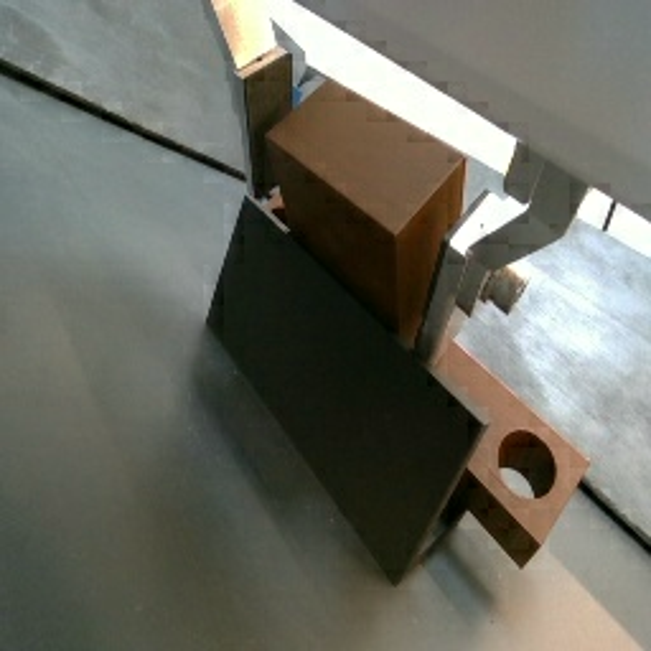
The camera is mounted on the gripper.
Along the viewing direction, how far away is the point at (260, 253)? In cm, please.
It's about 16.6 cm away.
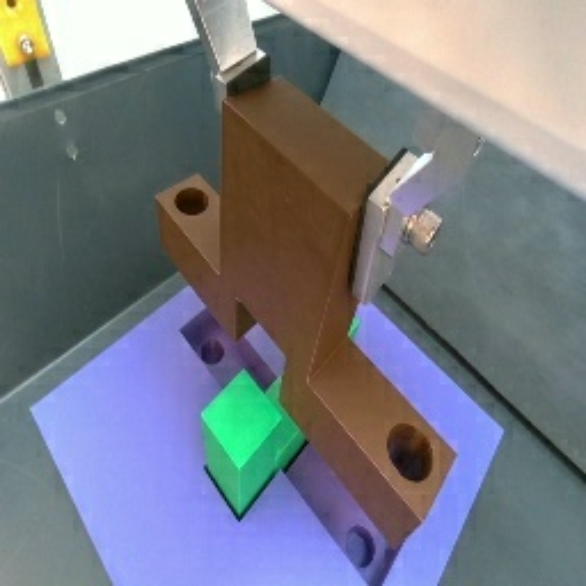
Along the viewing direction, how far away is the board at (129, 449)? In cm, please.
It's about 21.9 cm away.
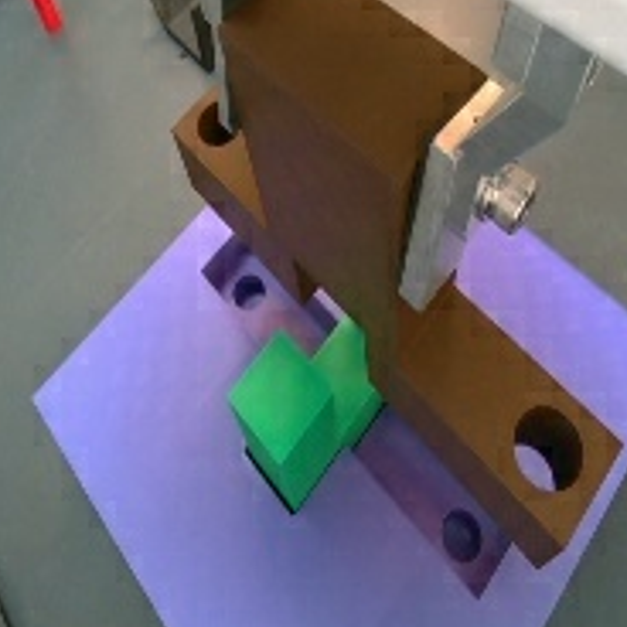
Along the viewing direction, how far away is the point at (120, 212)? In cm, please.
It's about 38.3 cm away.
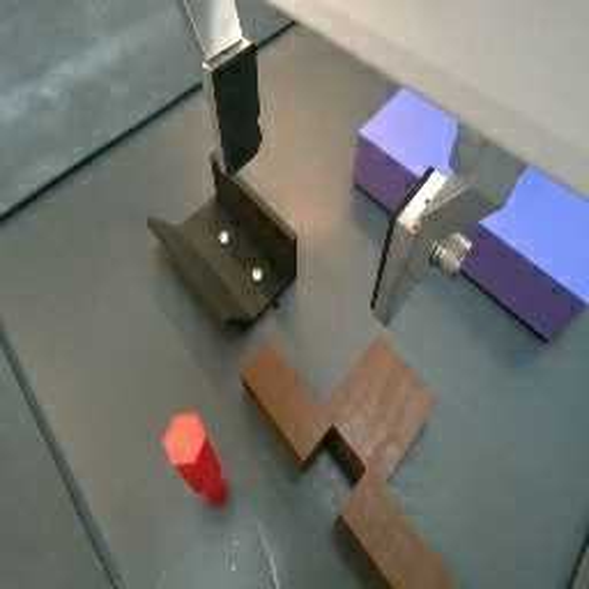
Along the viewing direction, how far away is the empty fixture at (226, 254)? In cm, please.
It's about 36.3 cm away.
